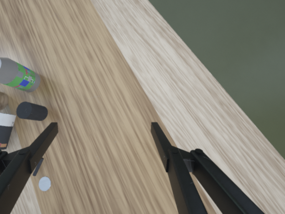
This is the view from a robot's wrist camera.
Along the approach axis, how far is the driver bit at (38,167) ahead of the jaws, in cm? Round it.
Still 12 cm.
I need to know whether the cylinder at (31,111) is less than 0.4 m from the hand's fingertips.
Yep.
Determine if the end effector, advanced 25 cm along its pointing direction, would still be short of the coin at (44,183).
Nope.
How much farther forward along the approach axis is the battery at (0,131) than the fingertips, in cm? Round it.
14 cm more.
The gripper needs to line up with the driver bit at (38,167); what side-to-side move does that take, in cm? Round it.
Something like 12 cm left.
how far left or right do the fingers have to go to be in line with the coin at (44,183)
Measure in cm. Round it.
Looks like 11 cm left.
